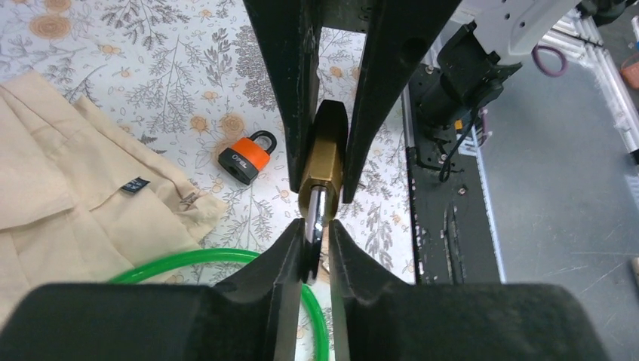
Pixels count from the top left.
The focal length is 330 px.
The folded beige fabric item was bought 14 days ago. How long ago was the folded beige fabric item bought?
It was bought 14 days ago.
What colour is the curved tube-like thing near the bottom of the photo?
It is bright green.
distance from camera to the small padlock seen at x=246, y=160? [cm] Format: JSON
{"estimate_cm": 36.2}
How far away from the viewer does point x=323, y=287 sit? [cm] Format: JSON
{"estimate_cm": 35.2}
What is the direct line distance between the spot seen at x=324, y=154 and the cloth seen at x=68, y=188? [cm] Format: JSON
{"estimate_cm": 26.5}
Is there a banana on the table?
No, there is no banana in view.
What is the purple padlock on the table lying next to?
The padlock is orange and black, not purple.
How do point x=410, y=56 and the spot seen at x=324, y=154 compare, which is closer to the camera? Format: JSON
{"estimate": "point x=410, y=56"}
